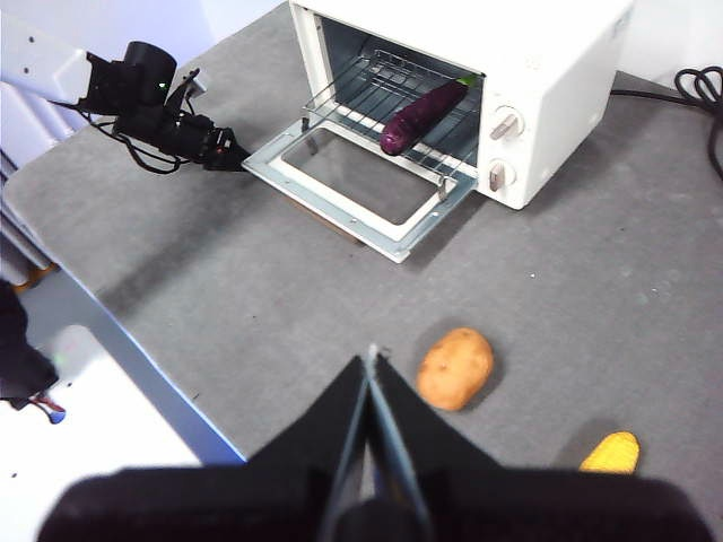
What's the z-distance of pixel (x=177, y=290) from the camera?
Approx. 65.2 cm
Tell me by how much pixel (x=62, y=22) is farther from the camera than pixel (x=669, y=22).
Approx. 60.0 cm
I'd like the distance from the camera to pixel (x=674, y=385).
Approx. 51.8 cm
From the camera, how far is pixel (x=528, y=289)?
Approx. 59.9 cm
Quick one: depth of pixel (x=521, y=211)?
Approx. 66.5 cm
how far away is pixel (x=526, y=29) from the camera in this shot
Approx. 54.2 cm
